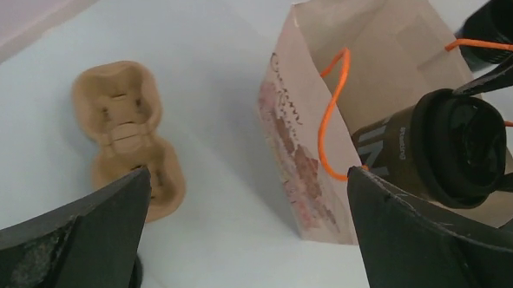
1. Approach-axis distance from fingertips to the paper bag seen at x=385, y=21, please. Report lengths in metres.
0.219 metres
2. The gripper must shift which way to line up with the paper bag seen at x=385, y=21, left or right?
right
